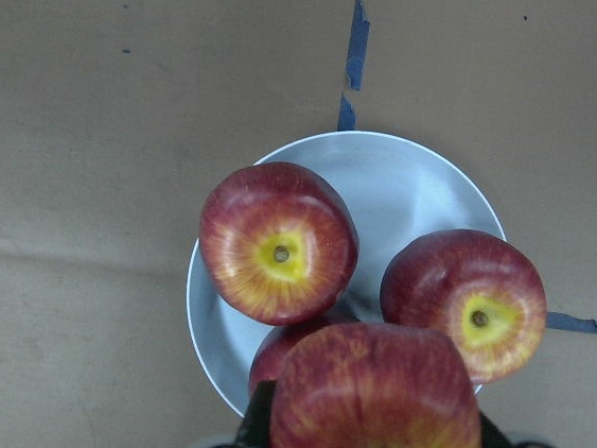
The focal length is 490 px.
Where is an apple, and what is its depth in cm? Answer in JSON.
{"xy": [460, 281], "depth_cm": 22.6}
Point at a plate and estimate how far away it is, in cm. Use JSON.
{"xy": [401, 190], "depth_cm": 28.4}
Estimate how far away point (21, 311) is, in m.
0.28
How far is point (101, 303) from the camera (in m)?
0.28
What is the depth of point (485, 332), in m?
0.23
